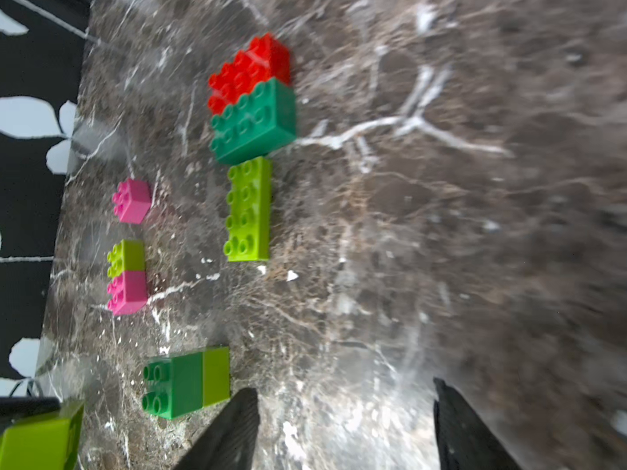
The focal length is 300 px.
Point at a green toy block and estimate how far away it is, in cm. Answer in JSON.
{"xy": [256, 125], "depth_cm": 18.6}
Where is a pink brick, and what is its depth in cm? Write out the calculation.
Location: (132, 199)
Edges: (113, 201), (151, 201)
Size in pixels = 151 - 113 = 38 px
True size ~ 4.1 cm
Distance = focal length * true size / size in pixels = 300 * 4.1 / 38 = 32.4 cm
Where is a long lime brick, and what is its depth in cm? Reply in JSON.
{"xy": [247, 223], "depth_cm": 19.0}
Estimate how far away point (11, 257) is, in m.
0.55
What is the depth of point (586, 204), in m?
0.10
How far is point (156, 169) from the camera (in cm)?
31.9
